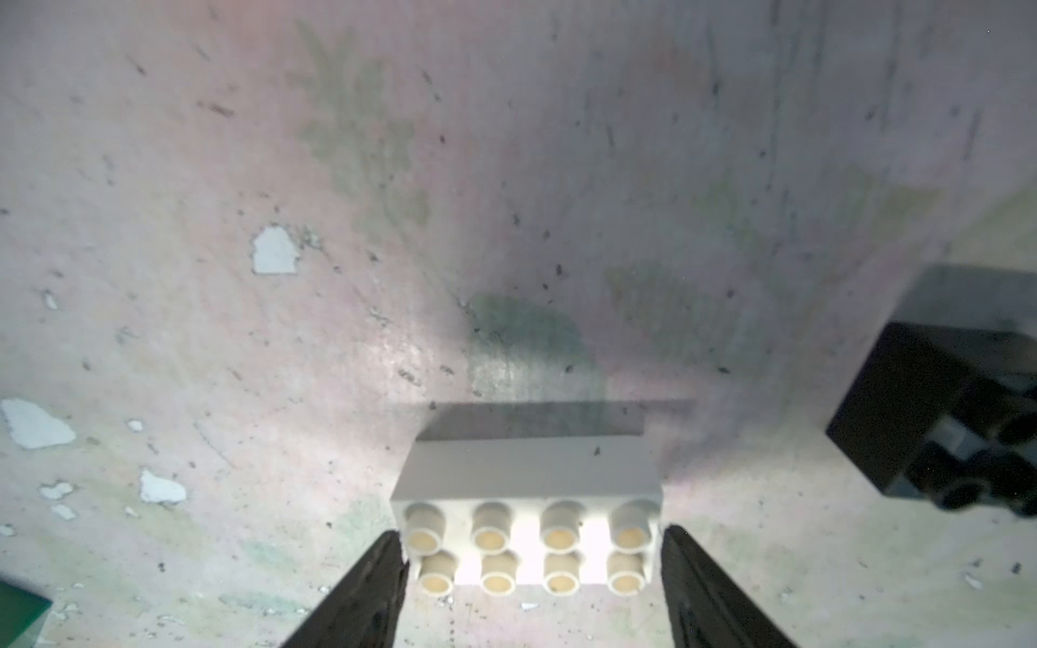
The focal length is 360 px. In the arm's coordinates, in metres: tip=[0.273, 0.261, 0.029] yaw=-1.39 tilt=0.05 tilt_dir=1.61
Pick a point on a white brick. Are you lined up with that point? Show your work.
White brick: at (527, 476)
Where the gripper would land: (526, 542)
Offset right in the picture: about 0.000 m
Offset up in the picture: about 0.019 m
Picture right, in the arm's axes = (cos(yaw), sin(yaw)) = (cos(-1.39), sin(-1.39)) = (0.180, -0.984)
Picture up, in the arm's axes = (-sin(yaw), cos(yaw)) = (0.984, 0.180)
Move = offset right * picture right + offset up * picture up = 0.000 * (0.180, -0.984) + 0.019 * (0.984, 0.180) = (0.019, 0.003) m
Target = tip + move = (0.273, 0.261) + (0.019, 0.003) = (0.292, 0.264) m
Distance to move = sqrt(0.019^2 + 0.003^2) = 0.019 m
Lined up (within 0.02 m)? 0.019 < 0.02, so yes
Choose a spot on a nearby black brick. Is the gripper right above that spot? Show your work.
Nearby black brick: at (942, 414)
Where the gripper would land: (526, 542)
Offset right in the picture: about 0.082 m
Offset up in the picture: about 0.043 m
Picture right, in the arm's axes = (cos(yaw), sin(yaw)) = (cos(-1.39), sin(-1.39)) = (0.180, -0.984)
Picture up, in the arm's axes = (-sin(yaw), cos(yaw)) = (0.984, 0.180)
Move = offset right * picture right + offset up * picture up = 0.082 * (0.180, -0.984) + 0.043 * (0.984, 0.180) = (0.057, -0.073) m
Target = tip + move = (0.273, 0.261) + (0.057, -0.073) = (0.330, 0.188) m
Distance to move = sqrt(0.057^2 + (-0.073)^2) = 0.093 m
Lined up (within 0.02 m)? 0.093 >= 0.02, so no
